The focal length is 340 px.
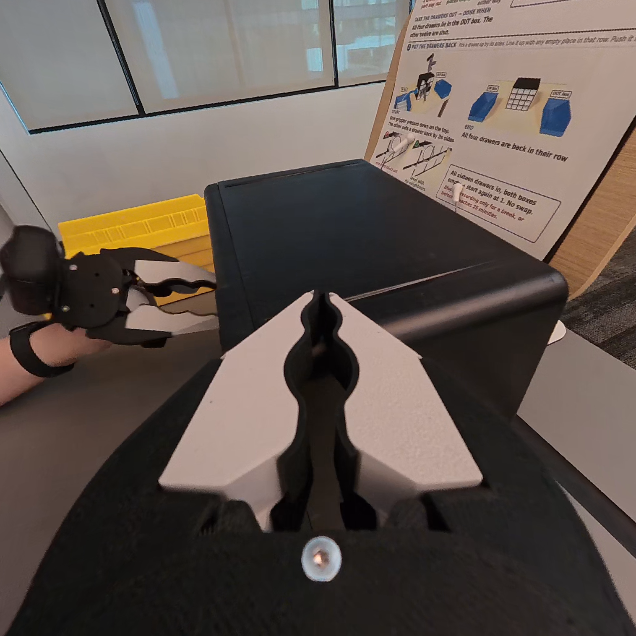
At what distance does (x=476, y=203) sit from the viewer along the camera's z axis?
1.024 feet

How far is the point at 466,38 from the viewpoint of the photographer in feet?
1.041

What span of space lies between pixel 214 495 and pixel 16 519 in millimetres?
383

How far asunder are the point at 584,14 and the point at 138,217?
0.666 metres

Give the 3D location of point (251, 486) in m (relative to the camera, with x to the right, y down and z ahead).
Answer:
(-0.013, 0.033, 0.066)

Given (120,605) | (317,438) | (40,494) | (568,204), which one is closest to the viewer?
(120,605)

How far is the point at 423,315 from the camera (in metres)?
0.146

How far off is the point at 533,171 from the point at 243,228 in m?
0.232

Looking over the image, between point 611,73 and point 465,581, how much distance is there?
315 millimetres

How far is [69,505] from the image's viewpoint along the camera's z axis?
31.5 centimetres

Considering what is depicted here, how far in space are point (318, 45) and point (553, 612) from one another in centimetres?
339.8

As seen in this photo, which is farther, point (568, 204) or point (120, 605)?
point (568, 204)

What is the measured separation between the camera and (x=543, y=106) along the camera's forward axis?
0.847 feet

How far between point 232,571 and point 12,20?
10.392 ft

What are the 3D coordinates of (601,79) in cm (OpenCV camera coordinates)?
(19.1, -16.0, 22.4)

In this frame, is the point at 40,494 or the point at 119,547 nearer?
the point at 119,547

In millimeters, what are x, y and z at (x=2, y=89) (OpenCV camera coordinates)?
(-1897, -1377, 2124)

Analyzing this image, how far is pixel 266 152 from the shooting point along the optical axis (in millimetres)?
2847

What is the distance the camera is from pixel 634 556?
23.7 cm

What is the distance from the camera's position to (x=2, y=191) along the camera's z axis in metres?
2.163

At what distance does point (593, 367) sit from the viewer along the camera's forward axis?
0.372 m

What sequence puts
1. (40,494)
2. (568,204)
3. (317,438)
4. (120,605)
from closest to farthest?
(120,605)
(317,438)
(568,204)
(40,494)

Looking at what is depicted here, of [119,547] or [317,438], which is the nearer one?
[119,547]
